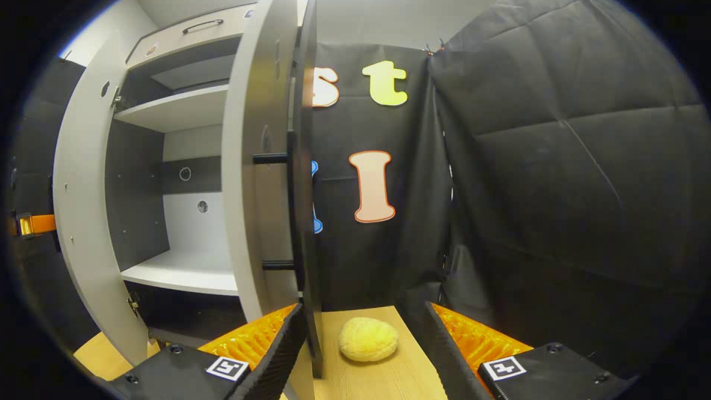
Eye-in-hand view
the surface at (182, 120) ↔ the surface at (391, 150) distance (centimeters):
72
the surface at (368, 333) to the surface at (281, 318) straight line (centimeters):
51
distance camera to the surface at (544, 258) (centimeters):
43
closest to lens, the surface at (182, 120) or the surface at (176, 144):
surface at (182, 120)
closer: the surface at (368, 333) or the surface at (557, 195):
surface at (557, 195)
